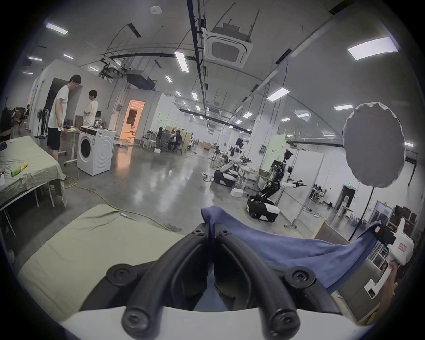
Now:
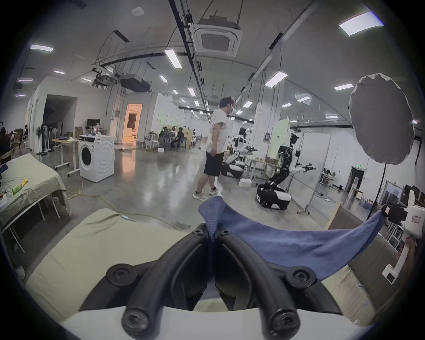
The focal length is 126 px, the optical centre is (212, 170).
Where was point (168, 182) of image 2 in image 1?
[160, 183]
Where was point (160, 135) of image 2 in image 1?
[158, 135]
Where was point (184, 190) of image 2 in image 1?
[176, 193]
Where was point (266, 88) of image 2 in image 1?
[267, 101]
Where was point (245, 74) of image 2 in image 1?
[248, 85]
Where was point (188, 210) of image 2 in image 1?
[179, 213]
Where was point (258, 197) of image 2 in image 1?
[248, 208]
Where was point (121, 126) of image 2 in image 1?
[121, 121]
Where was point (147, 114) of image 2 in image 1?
[149, 113]
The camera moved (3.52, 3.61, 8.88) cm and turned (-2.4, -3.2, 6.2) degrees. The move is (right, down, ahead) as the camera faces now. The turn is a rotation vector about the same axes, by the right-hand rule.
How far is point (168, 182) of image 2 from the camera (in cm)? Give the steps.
Same point in image 1: (160, 183)
Lens distortion: small
With the camera's turn undone = (160, 183) rotated by (2.4, 3.2, -6.2) degrees = (170, 183)
Shift in x = 170 - 168 = 2 px, too small to triangulate
Depth by eye ≈ 255.7 cm
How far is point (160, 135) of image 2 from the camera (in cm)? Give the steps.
Same point in image 1: (158, 135)
Lens distortion: too large to triangulate
Depth by eye ≈ 595.5 cm
